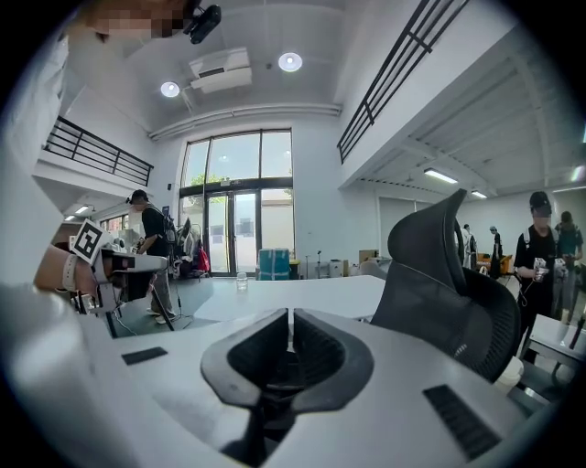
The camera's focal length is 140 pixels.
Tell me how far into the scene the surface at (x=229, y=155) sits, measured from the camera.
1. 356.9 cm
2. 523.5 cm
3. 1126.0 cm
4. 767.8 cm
1.
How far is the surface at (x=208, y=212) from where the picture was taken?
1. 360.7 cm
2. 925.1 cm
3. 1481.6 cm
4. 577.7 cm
1.
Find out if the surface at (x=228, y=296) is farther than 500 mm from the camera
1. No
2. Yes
2.
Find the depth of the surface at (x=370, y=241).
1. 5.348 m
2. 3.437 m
2.
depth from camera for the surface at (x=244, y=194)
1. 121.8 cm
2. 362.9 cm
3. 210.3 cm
2.
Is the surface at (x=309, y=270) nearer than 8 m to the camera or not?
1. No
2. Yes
2.
